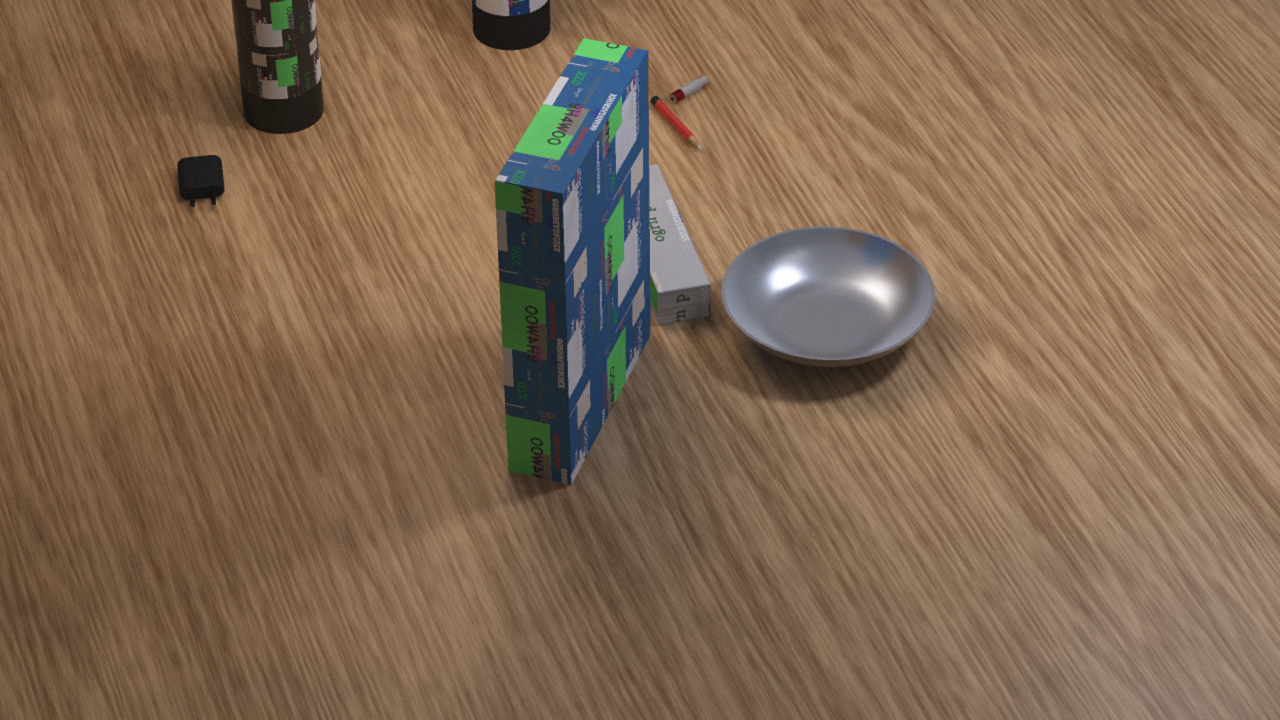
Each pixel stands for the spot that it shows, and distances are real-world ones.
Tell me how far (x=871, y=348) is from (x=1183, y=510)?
0.314 m

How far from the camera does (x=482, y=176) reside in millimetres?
2909

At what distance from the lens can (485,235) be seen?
2841 mm

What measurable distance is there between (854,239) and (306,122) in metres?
0.547

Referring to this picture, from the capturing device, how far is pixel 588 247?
2.490 metres

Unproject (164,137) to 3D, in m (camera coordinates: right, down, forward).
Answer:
(-0.445, -0.208, 2.960)

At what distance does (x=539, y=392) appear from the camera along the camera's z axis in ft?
8.304

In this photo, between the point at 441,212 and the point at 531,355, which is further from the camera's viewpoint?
the point at 441,212

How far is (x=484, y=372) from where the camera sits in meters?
2.696

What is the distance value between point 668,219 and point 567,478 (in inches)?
12.57

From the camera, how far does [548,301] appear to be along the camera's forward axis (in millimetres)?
2466

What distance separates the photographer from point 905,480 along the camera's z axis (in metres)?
2.586

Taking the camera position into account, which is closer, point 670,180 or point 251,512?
point 251,512

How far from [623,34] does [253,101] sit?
378 mm

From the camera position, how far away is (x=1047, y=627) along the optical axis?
2455 millimetres

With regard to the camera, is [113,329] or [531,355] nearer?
[531,355]

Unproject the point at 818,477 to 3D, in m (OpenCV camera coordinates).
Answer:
(0.146, 0.096, 2.590)
